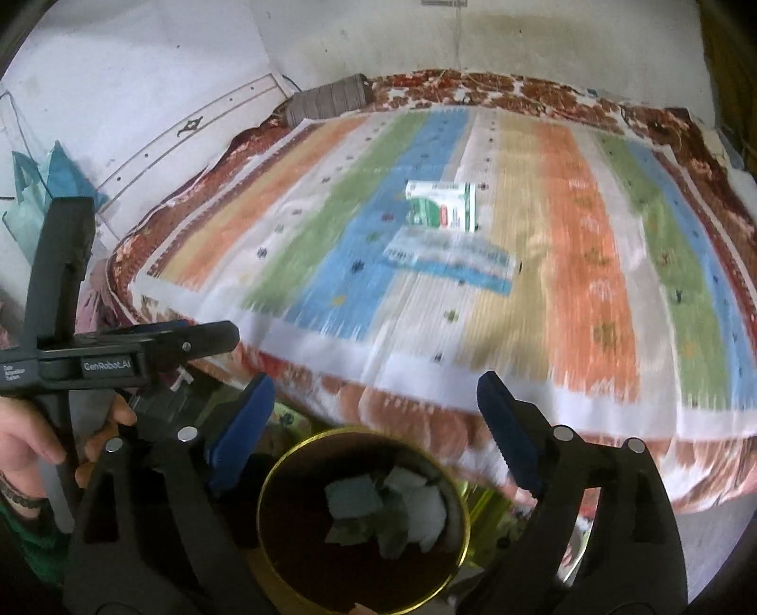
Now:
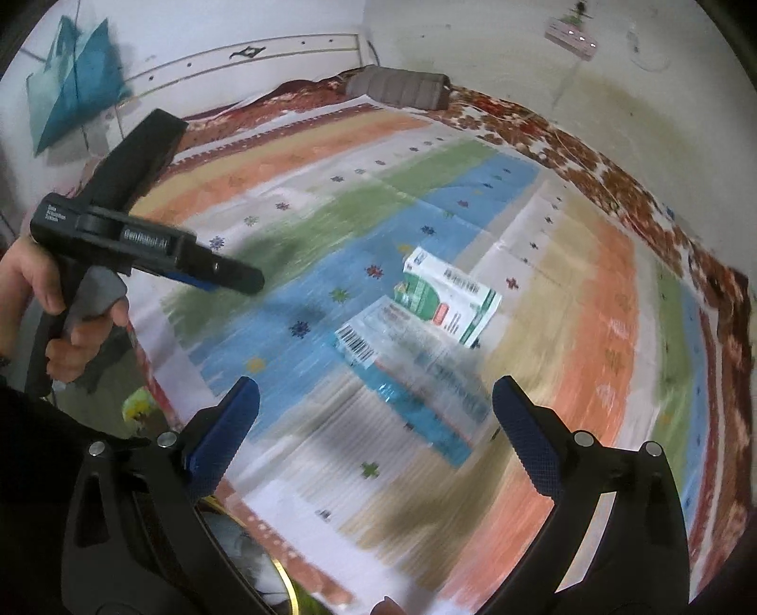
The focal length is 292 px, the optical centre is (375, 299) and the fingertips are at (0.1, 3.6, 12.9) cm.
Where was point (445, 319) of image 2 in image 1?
[448, 218]
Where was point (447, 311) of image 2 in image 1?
[446, 211]
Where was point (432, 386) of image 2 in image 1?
[462, 256]
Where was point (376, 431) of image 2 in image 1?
[442, 294]
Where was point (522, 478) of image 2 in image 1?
[557, 289]
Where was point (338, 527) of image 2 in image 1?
[452, 361]
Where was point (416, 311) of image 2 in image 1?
[427, 224]
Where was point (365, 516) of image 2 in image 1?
[465, 346]
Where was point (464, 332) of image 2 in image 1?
[464, 220]
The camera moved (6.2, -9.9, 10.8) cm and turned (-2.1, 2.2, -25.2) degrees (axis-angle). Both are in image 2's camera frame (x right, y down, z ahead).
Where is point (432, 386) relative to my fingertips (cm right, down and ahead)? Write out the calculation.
Match in image 1: (462, 256)
Lens distortion: small
Without the rotation = (462, 256) rotated by (2.1, -2.2, 25.2) degrees = (463, 284)
Shift in y = 284 − 386 = -102 px
Pixels from centre = 284 − 299 = -15 px
Depth = (focal length × move down − pixels from centre × move ahead) ÷ shift = (292 × (-9.9) − (-15) × 10.8) ÷ (-102) = (-2890.8 − (-162)) ÷ (-102) = -2728.8 ÷ (-102) = 26.8 cm
Right of the camera ≈ 5.5 cm
Down from the camera ≈ 8.3 cm
Offset = (right, down, depth) − fingertips = (5.5, 8.3, 26.8) − (0.1, 3.6, 12.9) = (5.4, 4.7, 13.9) cm
Would the fingertips close on that exact spot? no
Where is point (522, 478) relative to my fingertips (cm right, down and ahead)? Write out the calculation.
Match in image 1: (557, 289)
Lens distortion: too large to triangulate
Estimated depth ≈ 20.8 cm
Right of the camera ≈ 13.7 cm
Down from the camera ≈ 16.7 cm
Offset = (right, down, depth) − fingertips = (13.7, 16.7, 20.8) − (0.1, 3.6, 12.9) = (13.6, 13.1, 7.9) cm
Would the fingertips close on that exact spot? no
